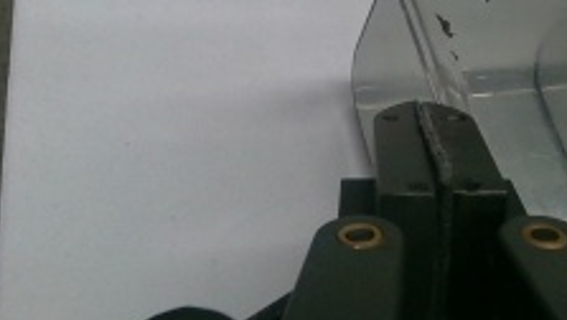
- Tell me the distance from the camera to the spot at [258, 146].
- About 148 mm.
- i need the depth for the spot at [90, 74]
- Roughly 150 mm from the viewpoint.
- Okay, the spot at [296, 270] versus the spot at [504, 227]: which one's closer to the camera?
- The spot at [504, 227] is in front.
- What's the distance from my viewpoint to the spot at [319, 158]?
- Depth: 149 mm.
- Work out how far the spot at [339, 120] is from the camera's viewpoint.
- I'd say 154 mm.
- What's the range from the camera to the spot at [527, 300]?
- That's 62 mm.
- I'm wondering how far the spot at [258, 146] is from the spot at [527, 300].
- That's roughly 95 mm.
